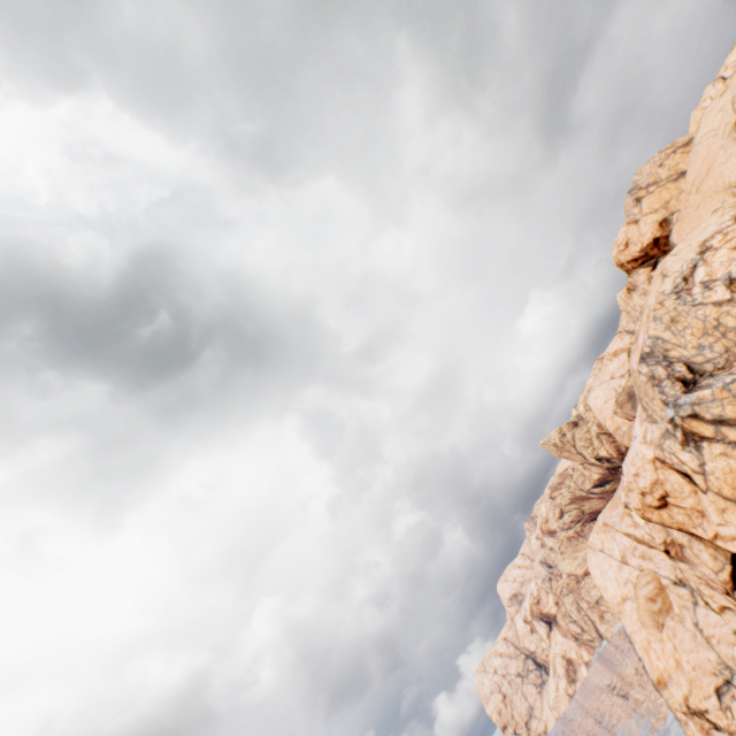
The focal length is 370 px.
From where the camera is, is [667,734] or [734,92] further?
[667,734]

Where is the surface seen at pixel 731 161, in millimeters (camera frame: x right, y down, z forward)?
(26257, -14891, 26547)

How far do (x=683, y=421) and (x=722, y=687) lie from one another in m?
32.7

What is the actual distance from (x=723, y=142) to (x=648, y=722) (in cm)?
8410

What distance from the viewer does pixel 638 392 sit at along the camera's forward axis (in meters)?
26.7

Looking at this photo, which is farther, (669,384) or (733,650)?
(733,650)

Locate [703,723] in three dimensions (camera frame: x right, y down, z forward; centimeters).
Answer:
(3183, 3379, 3494)

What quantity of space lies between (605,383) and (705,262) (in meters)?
32.4

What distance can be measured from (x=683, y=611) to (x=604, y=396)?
79.3 ft

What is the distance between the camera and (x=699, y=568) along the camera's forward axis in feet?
88.0

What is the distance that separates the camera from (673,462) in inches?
945

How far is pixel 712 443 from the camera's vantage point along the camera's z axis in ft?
70.1

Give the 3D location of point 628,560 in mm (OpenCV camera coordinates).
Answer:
(29728, 21984, 42000)

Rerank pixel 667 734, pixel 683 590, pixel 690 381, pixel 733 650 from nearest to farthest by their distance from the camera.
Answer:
pixel 690 381 < pixel 733 650 < pixel 683 590 < pixel 667 734

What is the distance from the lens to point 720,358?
69.4ft

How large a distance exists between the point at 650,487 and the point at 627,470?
1663mm

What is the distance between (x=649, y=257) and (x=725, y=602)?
3357 centimetres

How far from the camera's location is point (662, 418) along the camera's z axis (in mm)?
24078

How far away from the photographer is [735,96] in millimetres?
24828

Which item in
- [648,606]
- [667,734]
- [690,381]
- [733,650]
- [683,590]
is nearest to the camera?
[690,381]

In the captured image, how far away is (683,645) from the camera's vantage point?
37.1 meters

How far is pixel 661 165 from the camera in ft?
133

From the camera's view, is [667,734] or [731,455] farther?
[667,734]
